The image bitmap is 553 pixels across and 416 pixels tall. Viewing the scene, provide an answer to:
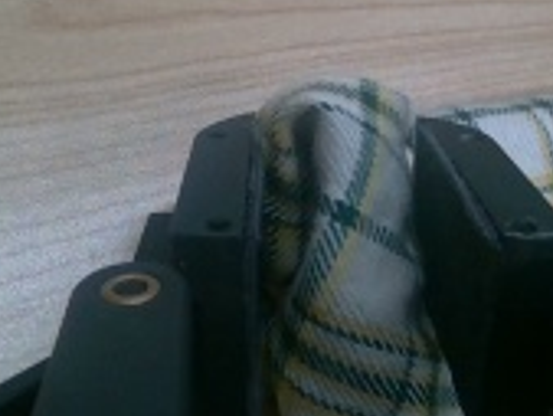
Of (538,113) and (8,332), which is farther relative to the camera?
(538,113)

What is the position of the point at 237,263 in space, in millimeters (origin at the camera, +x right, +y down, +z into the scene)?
(-4, 6, 75)

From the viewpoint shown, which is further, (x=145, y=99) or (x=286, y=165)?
(x=145, y=99)

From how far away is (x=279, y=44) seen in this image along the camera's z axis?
5.24 inches

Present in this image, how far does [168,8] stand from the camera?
0.418ft

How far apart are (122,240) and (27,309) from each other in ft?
0.06

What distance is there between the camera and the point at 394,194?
93mm

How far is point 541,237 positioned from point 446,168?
1.8cm

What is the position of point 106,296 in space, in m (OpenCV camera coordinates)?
(-0.017, 0.009, 0.071)

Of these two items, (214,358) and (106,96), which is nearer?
(214,358)

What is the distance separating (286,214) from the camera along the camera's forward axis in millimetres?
92

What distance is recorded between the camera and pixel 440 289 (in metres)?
0.09

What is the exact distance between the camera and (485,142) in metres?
0.09

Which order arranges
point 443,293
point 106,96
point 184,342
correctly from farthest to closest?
1. point 106,96
2. point 443,293
3. point 184,342

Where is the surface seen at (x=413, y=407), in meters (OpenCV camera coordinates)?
(0.016, 0.024, 0.087)

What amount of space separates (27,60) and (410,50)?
0.246ft

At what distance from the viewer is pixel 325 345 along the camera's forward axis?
87mm

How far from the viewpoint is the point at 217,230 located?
0.07 m

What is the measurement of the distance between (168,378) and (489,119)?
0.295ft

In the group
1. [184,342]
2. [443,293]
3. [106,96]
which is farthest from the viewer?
[106,96]

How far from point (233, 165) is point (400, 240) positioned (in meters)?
0.02

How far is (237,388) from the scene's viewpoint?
7.9 centimetres
